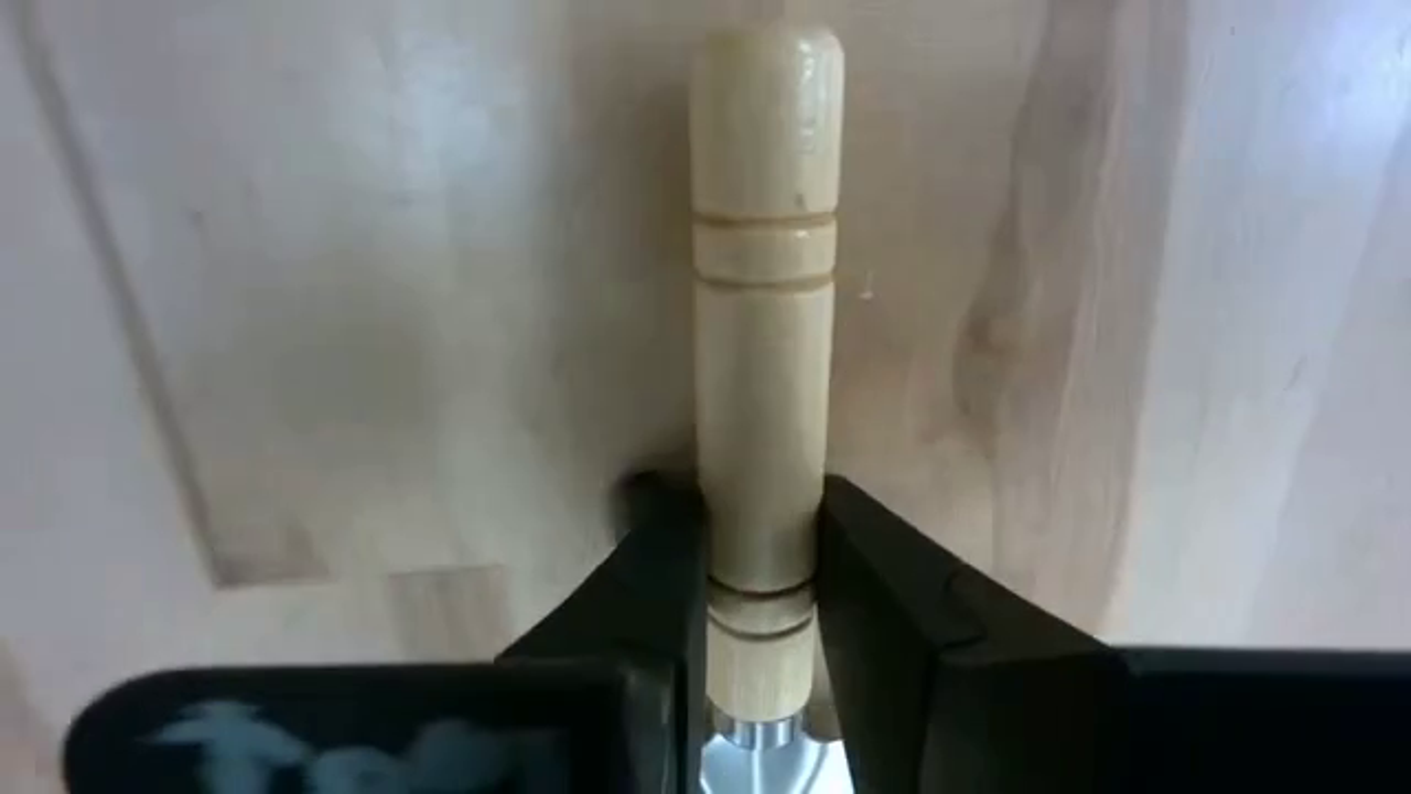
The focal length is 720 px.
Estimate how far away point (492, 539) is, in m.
0.109
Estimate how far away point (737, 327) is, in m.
0.085
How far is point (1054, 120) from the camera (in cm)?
9.5
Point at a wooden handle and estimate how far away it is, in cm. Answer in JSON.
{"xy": [766, 76], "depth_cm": 7.5}
